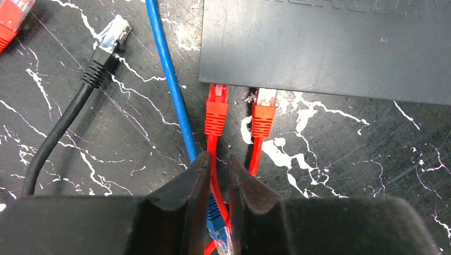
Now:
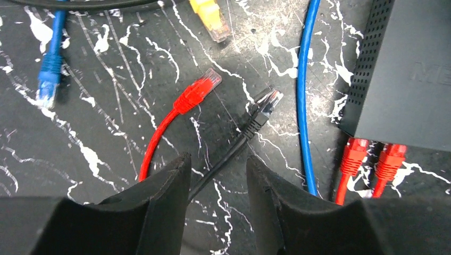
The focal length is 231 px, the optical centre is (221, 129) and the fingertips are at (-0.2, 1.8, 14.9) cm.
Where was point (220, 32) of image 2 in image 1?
out of view
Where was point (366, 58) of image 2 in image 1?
out of view
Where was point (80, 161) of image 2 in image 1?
out of view
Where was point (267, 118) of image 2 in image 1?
[110, 55]
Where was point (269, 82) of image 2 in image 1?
[116, 10]
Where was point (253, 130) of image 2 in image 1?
[92, 73]
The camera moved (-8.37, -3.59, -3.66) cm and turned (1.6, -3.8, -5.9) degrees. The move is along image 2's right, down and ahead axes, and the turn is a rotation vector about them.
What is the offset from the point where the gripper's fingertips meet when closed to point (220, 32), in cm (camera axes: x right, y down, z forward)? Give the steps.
Same point in image 1: out of view, so can't triangulate
Depth by eye ≈ 13.9 cm
Right of the camera = (x − centre x) × depth / focal length = (220 − 221) × 13.9 / 231 = -0.1 cm
Down from the camera = (y − centre y) × depth / focal length = (32 − 129) × 13.9 / 231 = -5.8 cm
Offset = (right, down, depth) − fingertips = (-0.1, -5.8, 13.9) − (-0.2, 1.8, 14.9) = (0.1, -7.6, -1.0) cm
Between the fingers? no
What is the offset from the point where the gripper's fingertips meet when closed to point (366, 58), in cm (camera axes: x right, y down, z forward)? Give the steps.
Same point in image 1: out of view, so can't triangulate
Depth by eye ≈ 15.9 cm
Right of the camera ≈ 10.1 cm
Down from the camera ≈ -5.0 cm
Offset = (right, down, depth) − fingertips = (10.1, -5.0, 15.9) − (-0.2, 1.8, 14.9) = (10.3, -6.8, 1.0) cm
Between the fingers? no
